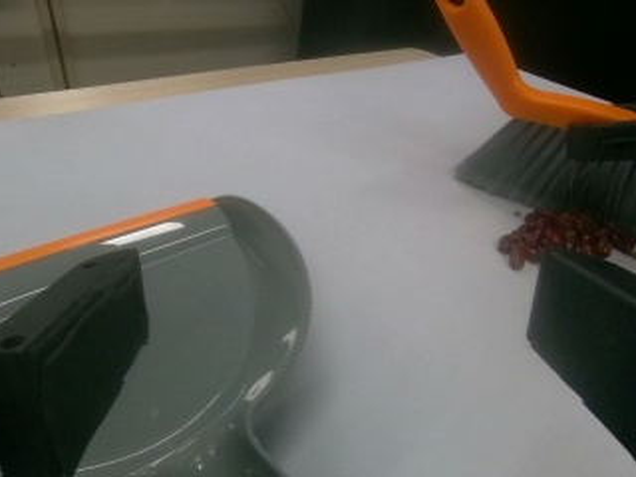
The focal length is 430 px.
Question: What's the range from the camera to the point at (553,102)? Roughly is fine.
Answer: 28 cm.

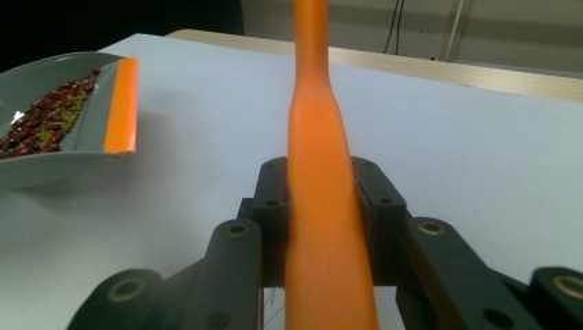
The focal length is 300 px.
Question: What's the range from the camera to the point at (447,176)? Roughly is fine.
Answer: 22 cm.

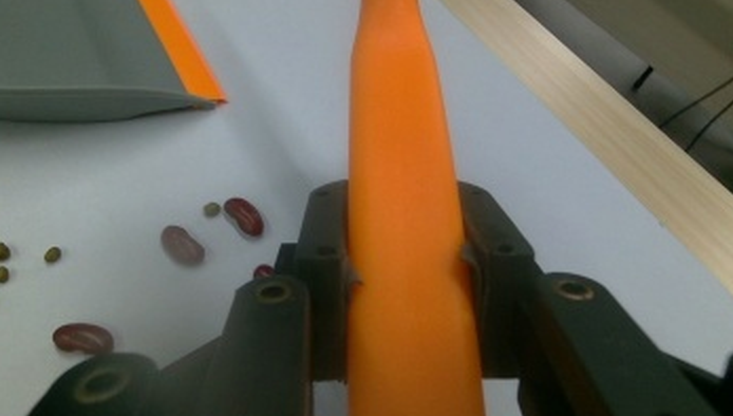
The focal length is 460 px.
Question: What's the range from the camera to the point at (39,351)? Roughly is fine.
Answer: 13 cm.

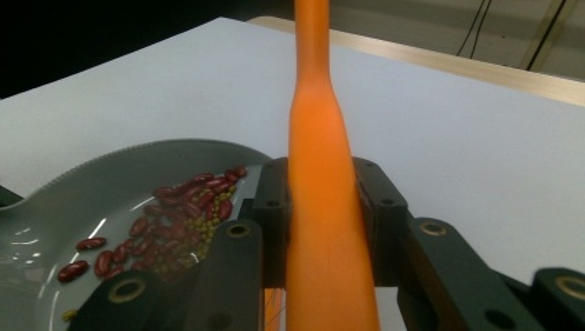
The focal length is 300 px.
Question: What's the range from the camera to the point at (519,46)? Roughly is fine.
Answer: 112 cm.

